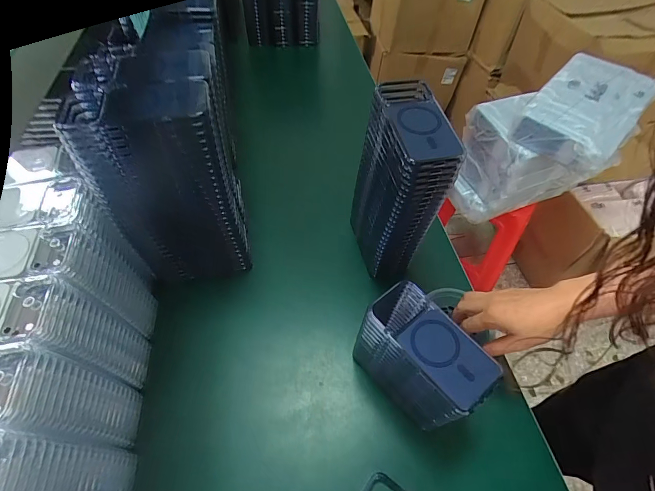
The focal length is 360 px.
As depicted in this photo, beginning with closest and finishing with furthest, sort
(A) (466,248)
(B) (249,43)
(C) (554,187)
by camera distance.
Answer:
(C) (554,187)
(B) (249,43)
(A) (466,248)

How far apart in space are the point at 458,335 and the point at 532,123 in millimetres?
674

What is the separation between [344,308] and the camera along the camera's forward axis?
0.61 meters

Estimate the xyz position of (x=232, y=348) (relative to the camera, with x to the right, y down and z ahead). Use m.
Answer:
(-0.153, 0.167, 0.577)

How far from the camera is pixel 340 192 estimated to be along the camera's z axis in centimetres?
129.4

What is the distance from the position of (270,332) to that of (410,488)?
296mm

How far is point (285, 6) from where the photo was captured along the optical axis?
3.553ft

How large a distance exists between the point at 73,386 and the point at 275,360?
0.855 ft

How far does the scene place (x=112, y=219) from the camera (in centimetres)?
49.5

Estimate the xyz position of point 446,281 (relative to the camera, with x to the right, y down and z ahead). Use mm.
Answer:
(289, 87, 867)

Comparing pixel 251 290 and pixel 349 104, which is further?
pixel 349 104

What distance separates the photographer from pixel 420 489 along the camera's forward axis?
448 mm

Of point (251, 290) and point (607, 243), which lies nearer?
point (251, 290)

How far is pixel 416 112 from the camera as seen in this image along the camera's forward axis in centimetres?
45.6

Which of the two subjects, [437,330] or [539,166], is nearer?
[437,330]

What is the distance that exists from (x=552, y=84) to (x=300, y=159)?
2.347ft

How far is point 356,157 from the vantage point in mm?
1155

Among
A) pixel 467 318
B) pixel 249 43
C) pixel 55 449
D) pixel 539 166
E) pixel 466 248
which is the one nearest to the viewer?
pixel 55 449

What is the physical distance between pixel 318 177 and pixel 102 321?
874 millimetres

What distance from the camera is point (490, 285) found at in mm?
1398

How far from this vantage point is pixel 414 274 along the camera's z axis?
2.815 ft

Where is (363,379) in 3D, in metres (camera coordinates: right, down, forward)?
(0.053, 0.199, 0.528)

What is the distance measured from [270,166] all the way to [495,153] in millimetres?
666
